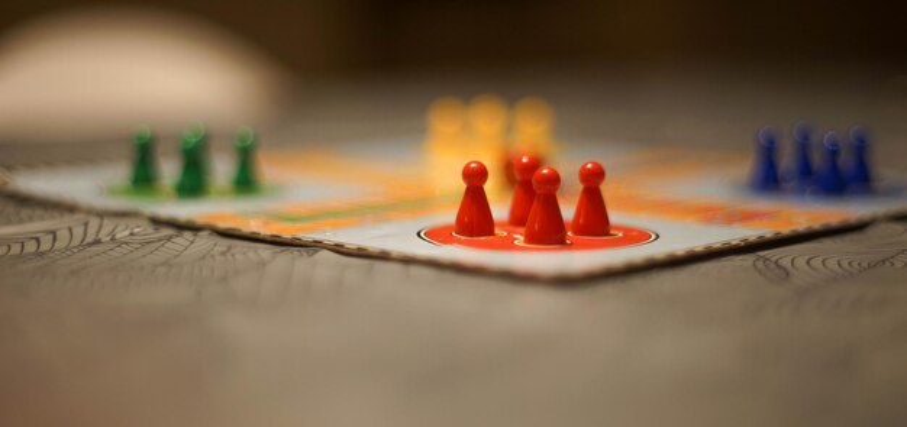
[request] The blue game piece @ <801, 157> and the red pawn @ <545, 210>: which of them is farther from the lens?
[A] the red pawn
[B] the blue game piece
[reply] [B]
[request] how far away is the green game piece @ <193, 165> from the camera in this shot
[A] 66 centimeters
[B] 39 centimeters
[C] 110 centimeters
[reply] [A]
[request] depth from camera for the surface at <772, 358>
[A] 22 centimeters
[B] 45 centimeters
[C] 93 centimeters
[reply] [B]
